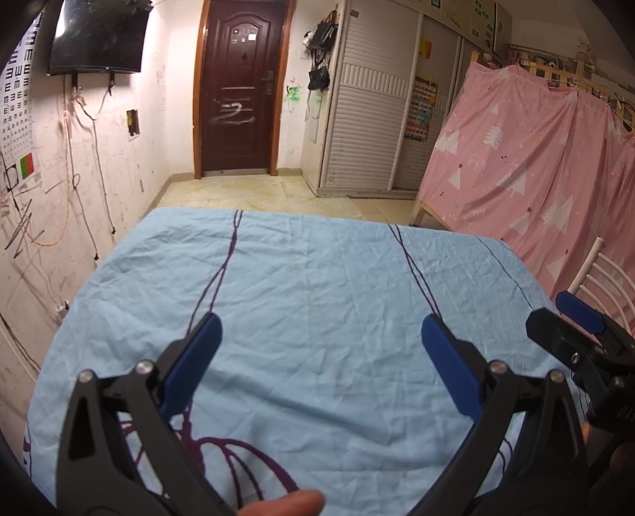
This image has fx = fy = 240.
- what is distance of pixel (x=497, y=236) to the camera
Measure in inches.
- 48 inches
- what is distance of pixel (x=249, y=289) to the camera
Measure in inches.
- 8 inches
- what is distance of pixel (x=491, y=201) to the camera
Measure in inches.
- 49 inches
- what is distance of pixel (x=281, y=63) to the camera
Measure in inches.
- 72 inches
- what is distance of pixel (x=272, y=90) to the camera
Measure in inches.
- 80 inches
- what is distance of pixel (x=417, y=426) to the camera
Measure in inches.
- 5 inches
